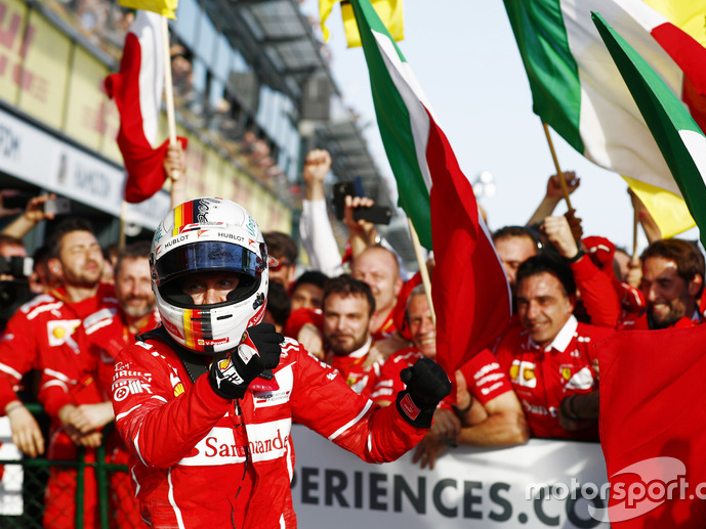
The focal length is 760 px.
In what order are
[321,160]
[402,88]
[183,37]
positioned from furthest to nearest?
[183,37]
[321,160]
[402,88]

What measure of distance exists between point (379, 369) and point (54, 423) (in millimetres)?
1867

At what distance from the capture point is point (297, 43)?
91.9 ft

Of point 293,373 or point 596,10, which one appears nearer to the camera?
point 293,373

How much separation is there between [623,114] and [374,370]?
6.54ft

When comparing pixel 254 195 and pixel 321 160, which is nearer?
pixel 321 160

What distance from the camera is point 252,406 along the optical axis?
264 centimetres

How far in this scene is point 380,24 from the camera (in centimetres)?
389

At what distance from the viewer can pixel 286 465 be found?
8.99 feet

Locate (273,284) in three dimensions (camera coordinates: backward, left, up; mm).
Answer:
(-4904, 516, -132)

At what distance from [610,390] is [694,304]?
2175 mm

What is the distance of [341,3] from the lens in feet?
15.8

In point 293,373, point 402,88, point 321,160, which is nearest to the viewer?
point 293,373

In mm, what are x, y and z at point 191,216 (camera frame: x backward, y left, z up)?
(-2680, 570, 170)

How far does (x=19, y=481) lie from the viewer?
434 cm

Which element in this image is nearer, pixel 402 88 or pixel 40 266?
pixel 402 88

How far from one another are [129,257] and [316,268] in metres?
2.25

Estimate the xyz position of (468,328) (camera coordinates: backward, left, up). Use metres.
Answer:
(-3.49, -0.53, -0.30)

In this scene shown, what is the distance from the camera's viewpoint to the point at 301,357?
9.26ft

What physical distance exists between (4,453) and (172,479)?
233 cm

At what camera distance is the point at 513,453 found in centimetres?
376

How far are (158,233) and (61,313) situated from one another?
7.75ft

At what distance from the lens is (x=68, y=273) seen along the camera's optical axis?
16.3 ft
